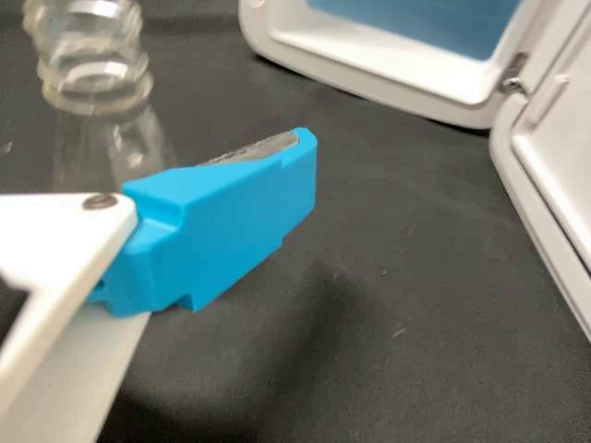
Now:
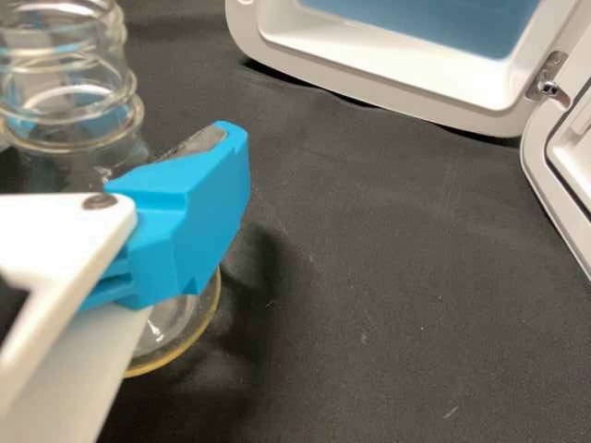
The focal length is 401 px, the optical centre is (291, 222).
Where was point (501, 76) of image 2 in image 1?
[479, 74]
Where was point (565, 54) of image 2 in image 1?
[529, 54]
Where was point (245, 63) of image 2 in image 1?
[254, 58]
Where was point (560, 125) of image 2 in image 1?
[521, 116]
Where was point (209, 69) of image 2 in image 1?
[223, 62]
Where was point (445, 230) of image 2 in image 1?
[417, 201]
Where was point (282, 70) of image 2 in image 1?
[286, 65]
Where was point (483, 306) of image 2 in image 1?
[440, 261]
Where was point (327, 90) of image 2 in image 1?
[326, 84]
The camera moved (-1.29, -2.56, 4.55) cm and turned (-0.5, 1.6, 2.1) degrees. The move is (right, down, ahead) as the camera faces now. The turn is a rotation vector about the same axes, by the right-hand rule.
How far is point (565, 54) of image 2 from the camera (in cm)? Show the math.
Same point in image 1: (529, 54)
Lens distortion: small
Without the rotation = (529, 54) rotated by (0.5, -1.6, -2.1) degrees = (509, 44)
Parallax in x = 509 − 565 = -56 px
Pixels from centre = 509 − 291 = 218 px
Depth = (focal length × move right − pixels from centre × move ahead) ÷ parallax = (401 × (-1.29) − 218 × 4.55) ÷ (-56) = (-517.29 − 991.9) ÷ (-56) = -1509.19 ÷ (-56) = 26.9 cm
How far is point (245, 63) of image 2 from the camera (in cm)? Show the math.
Same point in image 1: (254, 58)
Lens distortion: small
Without the rotation = (254, 58) rotated by (0.5, -1.6, -2.1) degrees = (236, 55)
Parallax in x = 236 − 245 = -9 px, too small to triangulate
Depth ≈ 36.0 cm
